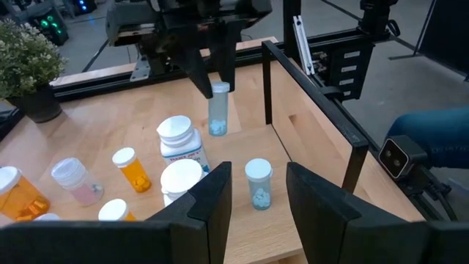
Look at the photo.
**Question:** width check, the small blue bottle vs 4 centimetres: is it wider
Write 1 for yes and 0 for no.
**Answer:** 0

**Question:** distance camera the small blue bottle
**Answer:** I'd say 23.7 centimetres.

